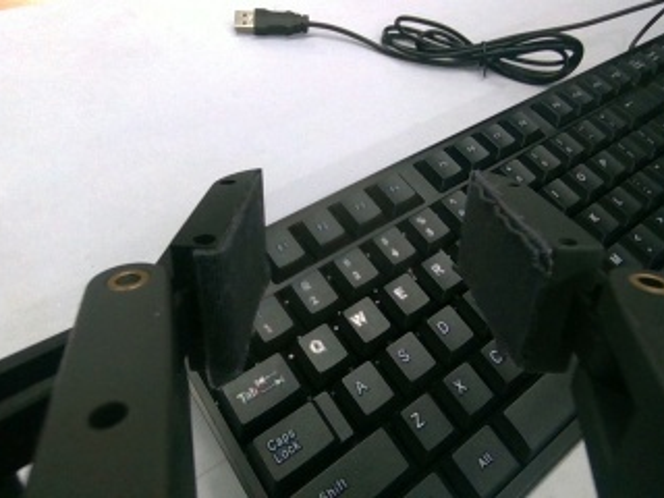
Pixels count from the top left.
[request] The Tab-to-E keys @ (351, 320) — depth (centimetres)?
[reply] 15.8 cm
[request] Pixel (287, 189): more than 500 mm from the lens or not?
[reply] no
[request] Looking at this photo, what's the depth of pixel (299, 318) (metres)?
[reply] 0.160 m
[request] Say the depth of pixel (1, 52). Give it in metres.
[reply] 0.245 m
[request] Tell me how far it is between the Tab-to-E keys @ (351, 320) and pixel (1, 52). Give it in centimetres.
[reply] 24.6 cm
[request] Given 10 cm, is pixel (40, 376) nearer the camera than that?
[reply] yes
